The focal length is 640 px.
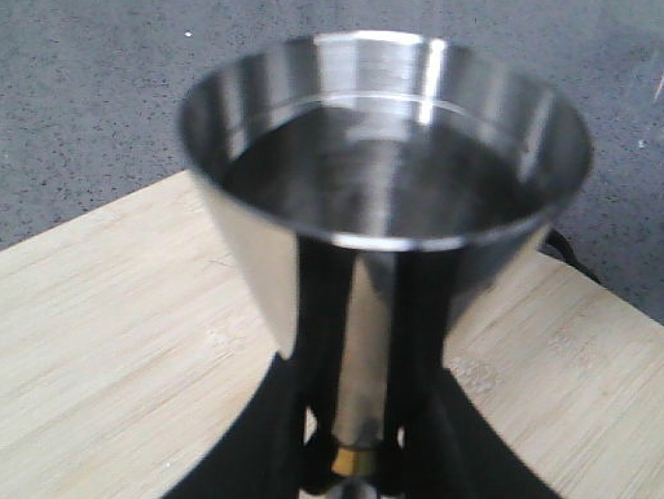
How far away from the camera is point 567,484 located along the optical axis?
0.749ft

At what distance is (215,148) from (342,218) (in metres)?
0.027

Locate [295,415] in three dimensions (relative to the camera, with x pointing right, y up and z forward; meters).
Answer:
(-0.005, -0.023, 0.090)

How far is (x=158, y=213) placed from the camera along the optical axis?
0.321 metres

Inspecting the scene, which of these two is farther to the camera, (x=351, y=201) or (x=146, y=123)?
(x=146, y=123)

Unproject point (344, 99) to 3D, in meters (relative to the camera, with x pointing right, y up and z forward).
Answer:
(0.002, 0.025, 0.105)

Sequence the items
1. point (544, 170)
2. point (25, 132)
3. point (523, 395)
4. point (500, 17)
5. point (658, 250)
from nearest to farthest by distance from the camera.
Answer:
1. point (544, 170)
2. point (523, 395)
3. point (658, 250)
4. point (25, 132)
5. point (500, 17)

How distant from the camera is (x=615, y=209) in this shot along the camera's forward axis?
35.8cm

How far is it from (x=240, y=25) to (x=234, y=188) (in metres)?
0.447

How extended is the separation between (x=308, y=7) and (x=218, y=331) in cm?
35.7

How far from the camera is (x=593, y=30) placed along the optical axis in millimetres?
520

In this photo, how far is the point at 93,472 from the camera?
23.1cm

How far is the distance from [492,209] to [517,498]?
0.046 m

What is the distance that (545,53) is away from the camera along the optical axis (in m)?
0.489

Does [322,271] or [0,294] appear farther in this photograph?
[0,294]

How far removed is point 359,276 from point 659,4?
0.619 metres

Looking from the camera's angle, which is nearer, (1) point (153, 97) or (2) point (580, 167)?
(2) point (580, 167)

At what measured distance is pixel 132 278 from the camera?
11.50 inches

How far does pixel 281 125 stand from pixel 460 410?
0.168 ft

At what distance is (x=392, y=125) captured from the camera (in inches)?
4.16

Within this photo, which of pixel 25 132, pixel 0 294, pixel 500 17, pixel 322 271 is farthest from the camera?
pixel 500 17

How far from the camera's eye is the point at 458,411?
89mm

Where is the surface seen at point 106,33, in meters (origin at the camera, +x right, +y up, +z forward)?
(-0.170, 0.164, 0.488)
